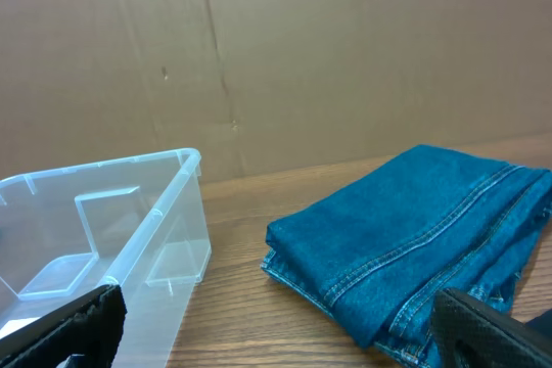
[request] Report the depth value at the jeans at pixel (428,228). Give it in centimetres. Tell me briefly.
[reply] About 32.6 cm.
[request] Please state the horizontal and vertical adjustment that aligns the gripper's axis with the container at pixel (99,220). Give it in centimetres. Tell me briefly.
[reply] Go 23.9 cm left and 15.8 cm down.
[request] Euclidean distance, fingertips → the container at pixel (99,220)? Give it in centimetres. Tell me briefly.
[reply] Around 41.9 cm, I'd say.
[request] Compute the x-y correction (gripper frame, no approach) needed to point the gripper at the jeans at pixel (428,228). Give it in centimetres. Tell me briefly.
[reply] Move 14.8 cm right and 10.5 cm down.
